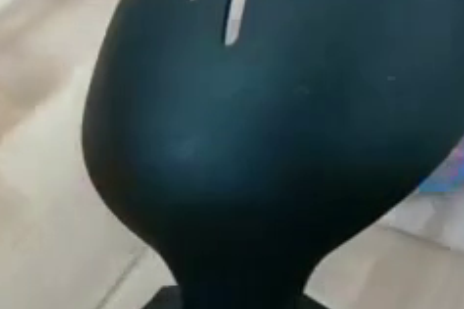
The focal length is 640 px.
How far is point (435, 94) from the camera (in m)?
0.09
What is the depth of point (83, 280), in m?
0.31
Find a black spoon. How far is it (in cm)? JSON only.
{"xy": [267, 133], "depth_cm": 8.6}
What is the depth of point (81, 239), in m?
0.32
